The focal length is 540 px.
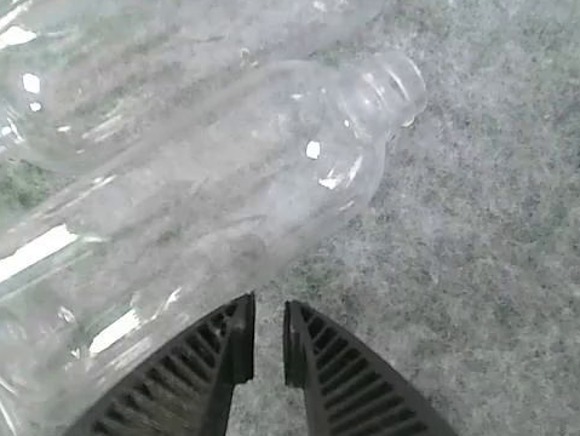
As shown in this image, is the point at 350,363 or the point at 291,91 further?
the point at 291,91

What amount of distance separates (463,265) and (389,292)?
2.2 cm

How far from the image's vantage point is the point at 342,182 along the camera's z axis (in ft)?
0.498

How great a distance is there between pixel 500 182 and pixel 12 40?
14.5 centimetres

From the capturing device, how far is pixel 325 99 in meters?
0.158

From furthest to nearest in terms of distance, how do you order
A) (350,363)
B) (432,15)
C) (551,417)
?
(432,15) → (551,417) → (350,363)

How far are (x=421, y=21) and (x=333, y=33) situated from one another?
2.7 centimetres

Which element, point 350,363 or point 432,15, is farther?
point 432,15

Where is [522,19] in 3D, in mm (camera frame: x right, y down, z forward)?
(71, -60, 165)

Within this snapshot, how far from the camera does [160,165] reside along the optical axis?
15.3 centimetres

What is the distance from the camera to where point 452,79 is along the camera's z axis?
16.0 cm

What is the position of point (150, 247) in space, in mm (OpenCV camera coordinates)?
(-37, 8, 147)

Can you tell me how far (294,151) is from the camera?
154mm

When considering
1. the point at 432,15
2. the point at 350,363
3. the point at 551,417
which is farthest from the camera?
the point at 432,15

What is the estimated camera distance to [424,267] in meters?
0.146

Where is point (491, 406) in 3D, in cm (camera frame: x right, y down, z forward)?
(5.1, 4.8, 13.7)

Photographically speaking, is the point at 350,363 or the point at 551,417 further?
the point at 551,417

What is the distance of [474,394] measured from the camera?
0.138 metres

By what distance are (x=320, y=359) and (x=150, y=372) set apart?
3.3cm

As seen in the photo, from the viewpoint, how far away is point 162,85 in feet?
0.518

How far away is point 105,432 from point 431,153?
0.109 meters

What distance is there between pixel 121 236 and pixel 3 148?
0.041 m

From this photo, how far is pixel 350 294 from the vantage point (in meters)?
0.144
